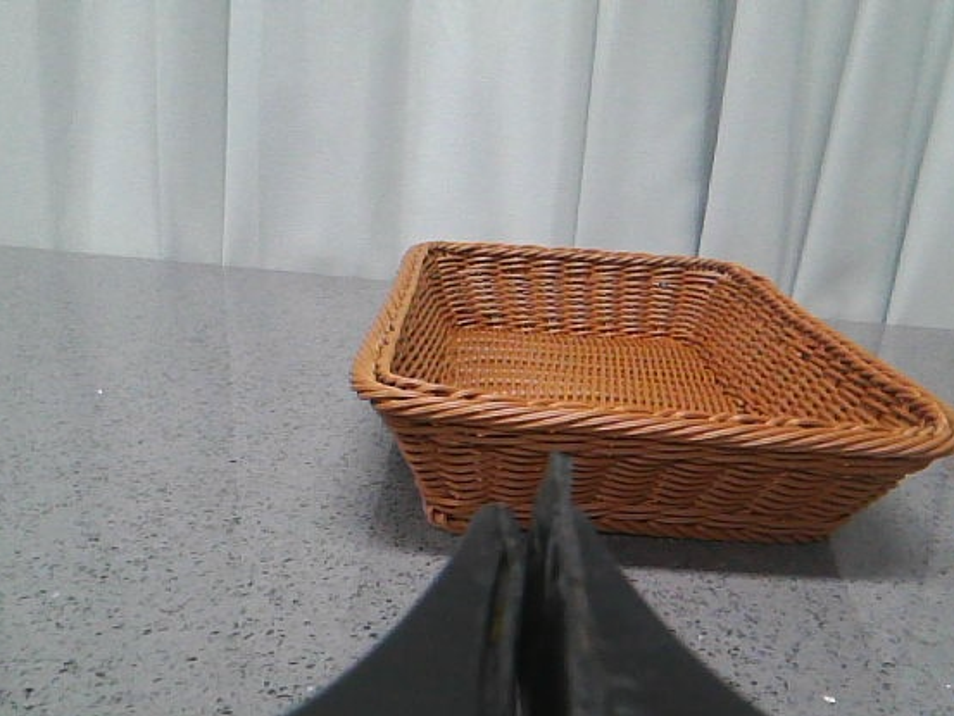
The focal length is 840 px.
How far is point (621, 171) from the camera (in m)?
0.761
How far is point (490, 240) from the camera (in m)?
0.786
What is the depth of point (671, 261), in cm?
62.5
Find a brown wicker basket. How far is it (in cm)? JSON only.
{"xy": [675, 456], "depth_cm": 31.1}
